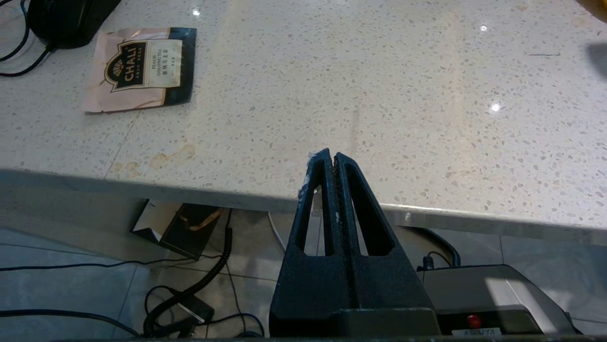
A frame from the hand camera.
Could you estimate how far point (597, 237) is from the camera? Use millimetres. 209 millimetres
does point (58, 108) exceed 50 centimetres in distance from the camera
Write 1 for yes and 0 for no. 0
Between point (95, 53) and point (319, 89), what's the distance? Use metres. 0.213 metres
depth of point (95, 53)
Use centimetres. 28.3 centimetres
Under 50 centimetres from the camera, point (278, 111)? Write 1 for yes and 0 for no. 1
